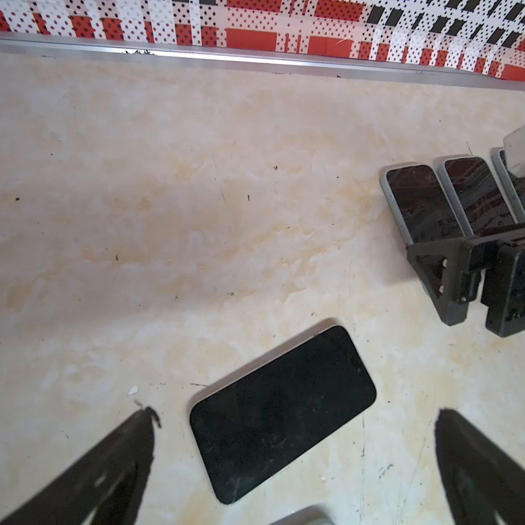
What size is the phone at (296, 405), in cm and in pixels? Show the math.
True size ~ 14.5 cm
Edge pixels: (202, 459), (365, 367)
Apparent size = sqrt((365 - 202)**2 + (459 - 367)**2) = 187 px
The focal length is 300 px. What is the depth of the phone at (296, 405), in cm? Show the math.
Distance = focal length * true size / apparent size = 300 * 14.5 / 187 = 23.3 cm
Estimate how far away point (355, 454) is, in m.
0.247
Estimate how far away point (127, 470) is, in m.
0.081
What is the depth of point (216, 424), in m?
0.223
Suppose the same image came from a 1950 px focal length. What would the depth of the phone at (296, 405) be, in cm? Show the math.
Distance = focal length * true size / apparent size = 1950 * 14.5 / 187 = 151.2 cm
